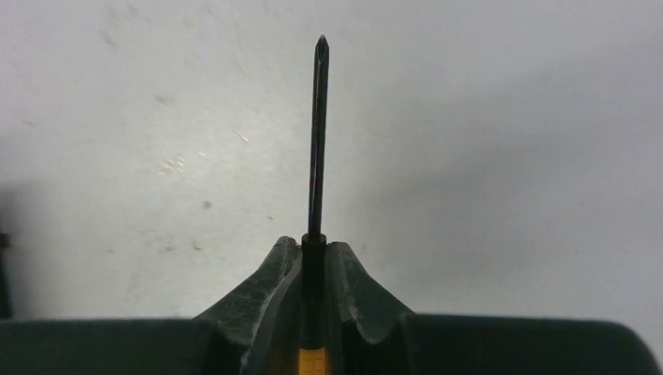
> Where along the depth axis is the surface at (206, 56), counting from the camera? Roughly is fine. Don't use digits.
Two hundred fifty-one millimetres
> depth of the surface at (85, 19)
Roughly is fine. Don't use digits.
Two hundred fifty-one millimetres
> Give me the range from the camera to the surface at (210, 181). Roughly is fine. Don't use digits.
Two hundred sixty-two millimetres
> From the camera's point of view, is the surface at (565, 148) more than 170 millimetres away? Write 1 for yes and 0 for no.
1
